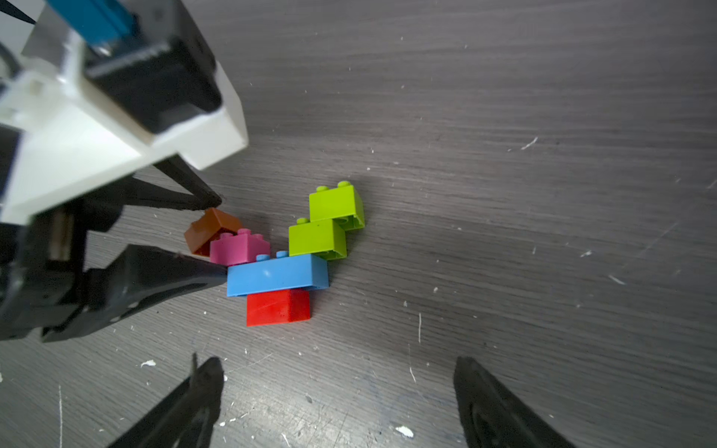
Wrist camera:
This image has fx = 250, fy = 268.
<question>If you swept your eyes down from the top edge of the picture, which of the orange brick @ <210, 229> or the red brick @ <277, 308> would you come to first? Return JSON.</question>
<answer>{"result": "the orange brick"}</answer>
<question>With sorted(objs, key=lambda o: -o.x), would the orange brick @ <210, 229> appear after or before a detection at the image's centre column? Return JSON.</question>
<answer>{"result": "after"}</answer>
